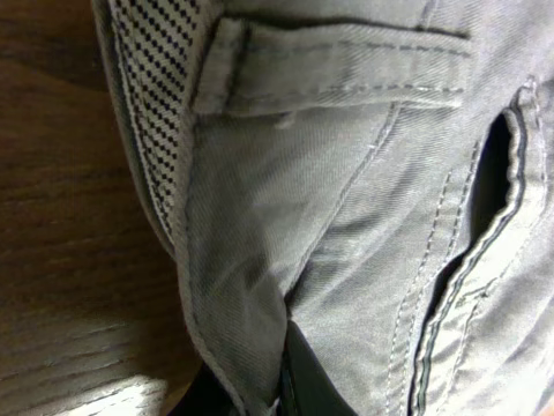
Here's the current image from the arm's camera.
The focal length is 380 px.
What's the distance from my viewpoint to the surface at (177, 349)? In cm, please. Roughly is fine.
around 9 centimeters
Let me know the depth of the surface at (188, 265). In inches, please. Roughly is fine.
around 3 inches
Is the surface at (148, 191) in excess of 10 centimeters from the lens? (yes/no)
no
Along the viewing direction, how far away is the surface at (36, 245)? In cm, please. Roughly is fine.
around 6 centimeters
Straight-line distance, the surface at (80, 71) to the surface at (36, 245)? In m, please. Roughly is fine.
around 0.03 meters
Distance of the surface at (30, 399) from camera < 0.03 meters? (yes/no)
no
